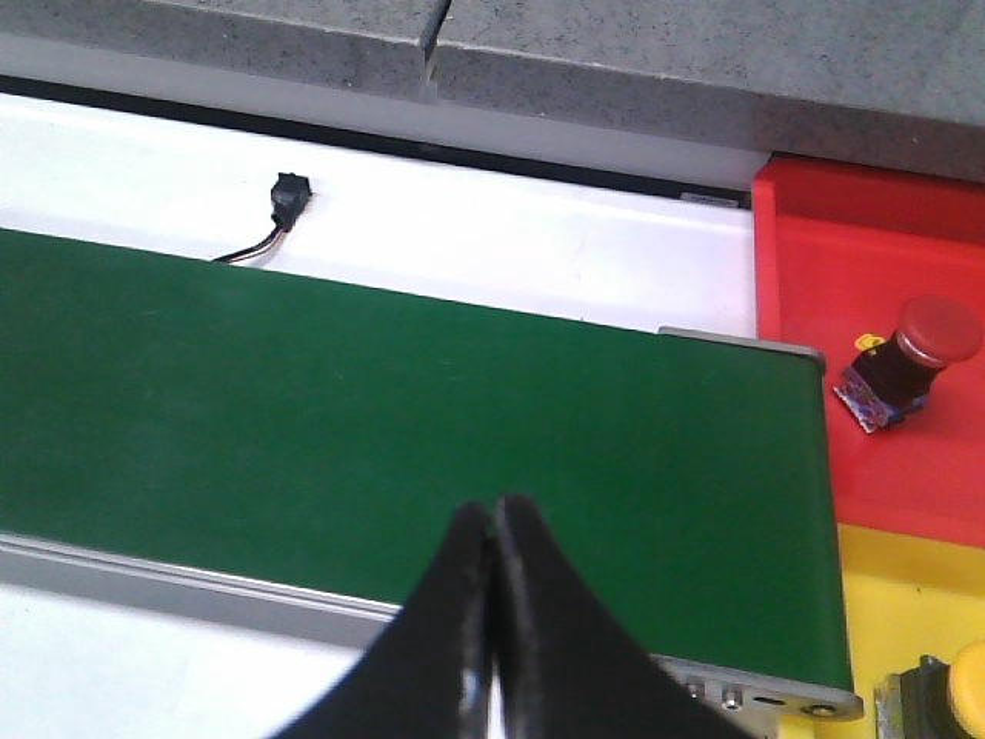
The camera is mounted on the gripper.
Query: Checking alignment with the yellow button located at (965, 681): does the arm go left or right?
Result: right
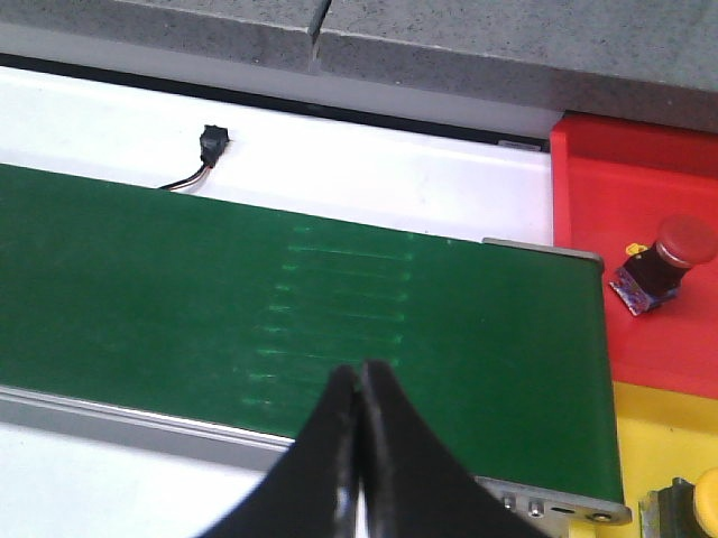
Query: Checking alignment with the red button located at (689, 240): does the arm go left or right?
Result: right
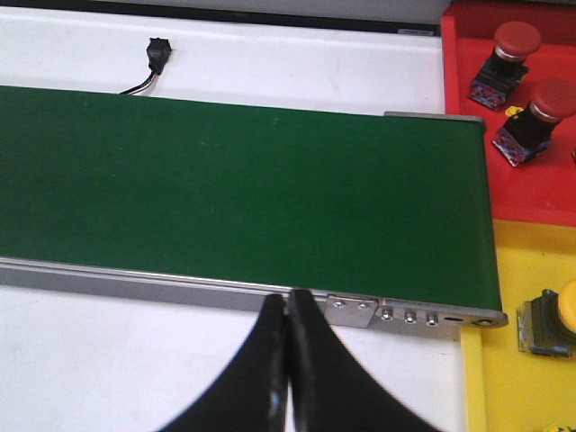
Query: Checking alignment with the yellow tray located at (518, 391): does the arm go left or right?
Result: right
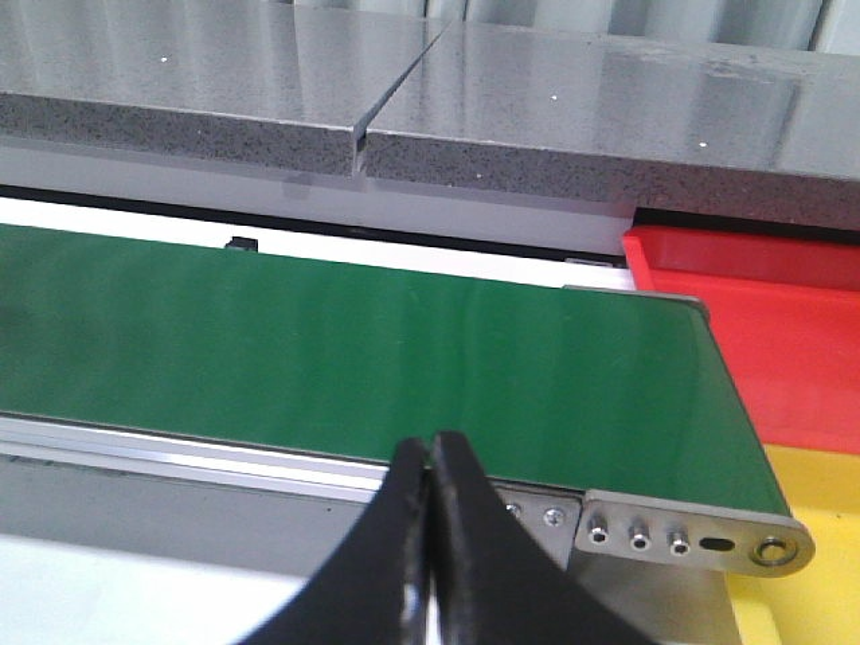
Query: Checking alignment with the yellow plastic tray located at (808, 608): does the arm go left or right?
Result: right
